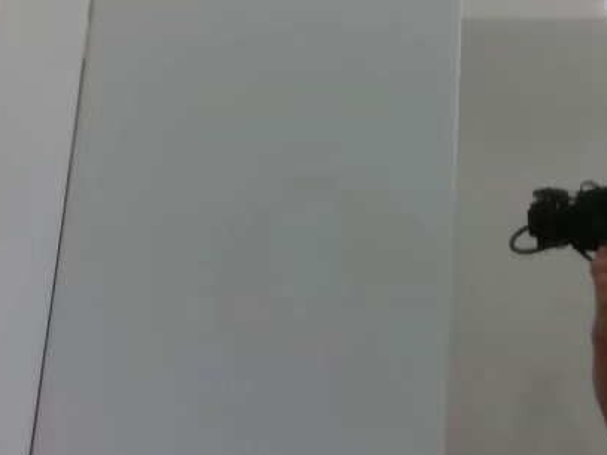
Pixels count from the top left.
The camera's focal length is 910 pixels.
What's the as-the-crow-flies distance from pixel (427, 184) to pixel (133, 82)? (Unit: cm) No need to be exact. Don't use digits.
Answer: Thirty centimetres.
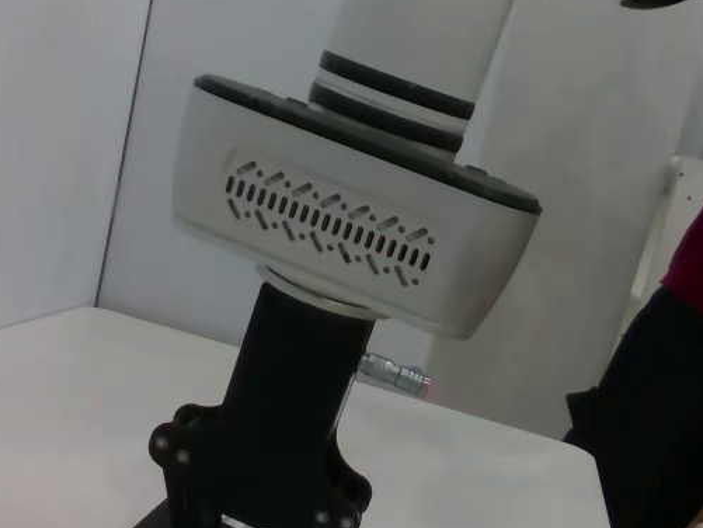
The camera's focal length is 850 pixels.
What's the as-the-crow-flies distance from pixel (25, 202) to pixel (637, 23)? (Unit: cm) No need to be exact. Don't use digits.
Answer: One hundred thirty centimetres.
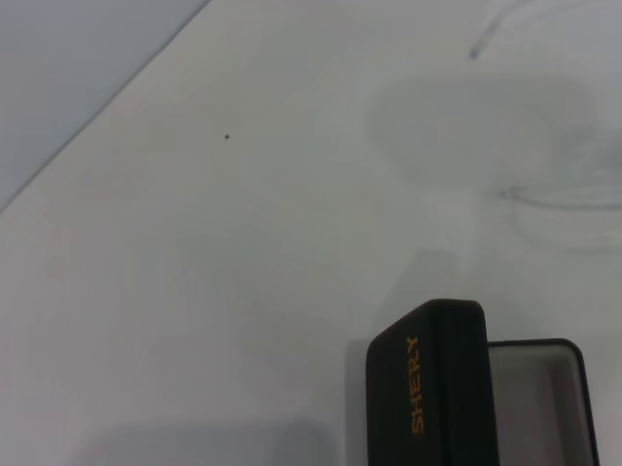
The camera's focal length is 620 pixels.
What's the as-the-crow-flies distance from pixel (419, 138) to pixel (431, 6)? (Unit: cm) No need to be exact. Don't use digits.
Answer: Eight centimetres.
